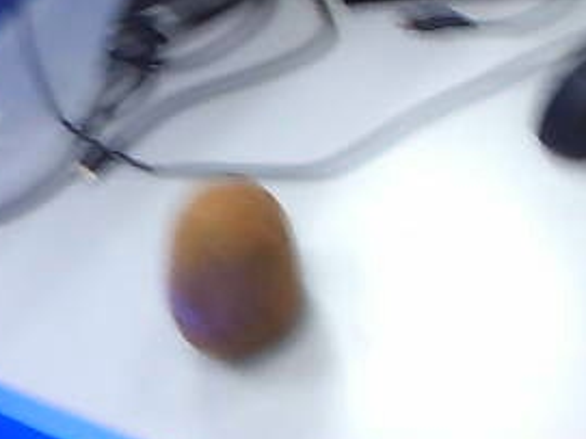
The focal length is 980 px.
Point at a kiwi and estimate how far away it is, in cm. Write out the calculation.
Position in the image: (234, 267)
Opposite edges: (219, 181), (245, 361)
Span in the image = √((245 - 219)² + (361 - 181)²) = 182 px
True span ≈ 6.8 cm
Distance = focal length · true span / span in the image = 980 · 6.8 / 182 = 36.6 cm
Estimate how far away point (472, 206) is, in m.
0.405
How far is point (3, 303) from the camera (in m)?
0.459
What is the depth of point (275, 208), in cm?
37.2
